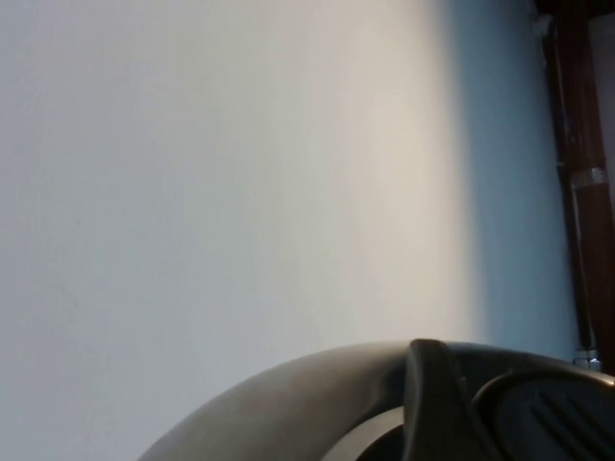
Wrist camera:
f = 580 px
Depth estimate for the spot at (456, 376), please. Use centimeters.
9.5 centimeters
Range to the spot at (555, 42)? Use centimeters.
91.3 centimeters
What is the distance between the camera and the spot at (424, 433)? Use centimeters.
7.8 centimeters
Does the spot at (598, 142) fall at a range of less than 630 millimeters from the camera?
No
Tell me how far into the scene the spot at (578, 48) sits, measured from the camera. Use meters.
0.899 meters
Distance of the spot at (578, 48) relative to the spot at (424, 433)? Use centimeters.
97.0 centimeters
